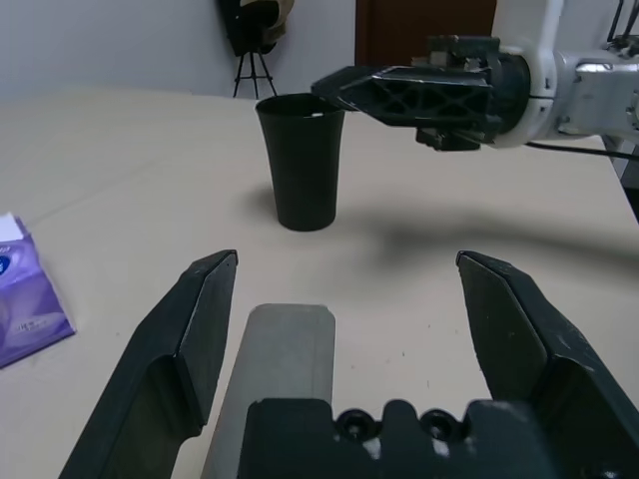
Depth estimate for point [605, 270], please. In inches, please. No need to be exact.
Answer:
Estimated at 13 in.
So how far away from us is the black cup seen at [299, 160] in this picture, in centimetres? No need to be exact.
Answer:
Maybe 34 cm.
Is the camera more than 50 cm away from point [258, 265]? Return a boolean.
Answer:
false
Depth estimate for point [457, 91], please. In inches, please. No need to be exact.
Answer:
10 in from the camera.
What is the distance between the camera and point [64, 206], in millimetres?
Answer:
Close to 445 mm.
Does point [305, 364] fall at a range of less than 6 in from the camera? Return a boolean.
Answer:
false
